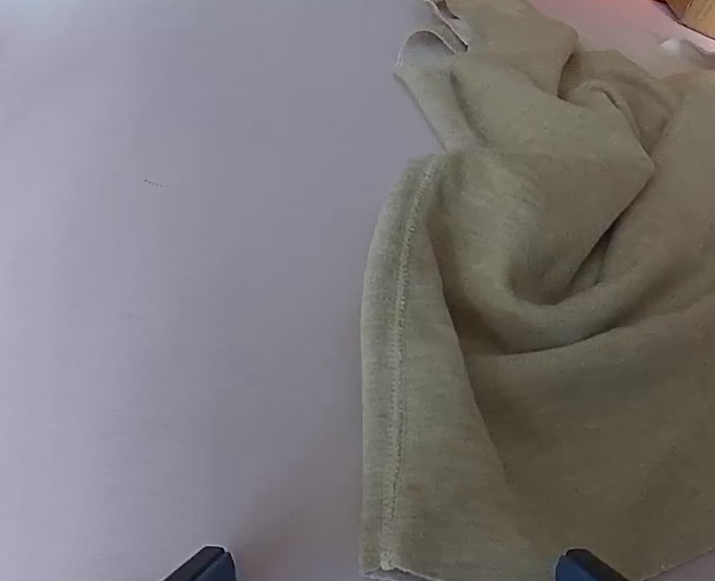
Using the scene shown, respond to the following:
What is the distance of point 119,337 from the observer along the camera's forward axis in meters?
0.19

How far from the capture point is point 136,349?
0.19 metres

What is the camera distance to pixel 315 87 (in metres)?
0.30

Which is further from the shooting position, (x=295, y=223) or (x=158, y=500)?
(x=295, y=223)

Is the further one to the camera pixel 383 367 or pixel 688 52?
pixel 688 52

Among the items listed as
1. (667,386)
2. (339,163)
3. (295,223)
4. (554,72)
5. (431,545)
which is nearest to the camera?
(431,545)

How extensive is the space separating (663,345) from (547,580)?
9.9 cm

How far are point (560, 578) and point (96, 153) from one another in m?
0.21

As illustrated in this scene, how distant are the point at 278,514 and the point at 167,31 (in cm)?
24.7

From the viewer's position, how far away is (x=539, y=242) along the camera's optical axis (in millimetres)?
216

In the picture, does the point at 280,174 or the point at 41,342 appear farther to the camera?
the point at 280,174

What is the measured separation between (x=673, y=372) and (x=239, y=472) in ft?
0.48

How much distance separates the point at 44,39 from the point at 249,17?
104 mm

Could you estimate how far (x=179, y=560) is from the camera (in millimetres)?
151

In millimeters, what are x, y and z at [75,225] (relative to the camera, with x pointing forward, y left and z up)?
(217, 94, 24)

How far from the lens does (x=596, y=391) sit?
201 millimetres

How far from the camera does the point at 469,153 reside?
0.23m

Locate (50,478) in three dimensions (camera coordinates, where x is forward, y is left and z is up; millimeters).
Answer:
(158, 79, -45)

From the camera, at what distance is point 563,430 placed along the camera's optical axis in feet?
0.63

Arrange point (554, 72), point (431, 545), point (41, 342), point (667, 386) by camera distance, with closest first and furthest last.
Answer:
point (431, 545) < point (41, 342) < point (667, 386) < point (554, 72)

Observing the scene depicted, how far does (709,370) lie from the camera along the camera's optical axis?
21.9 centimetres

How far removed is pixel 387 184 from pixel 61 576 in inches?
7.12

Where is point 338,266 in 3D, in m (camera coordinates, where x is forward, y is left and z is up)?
(0.227, 0.006, 0.008)
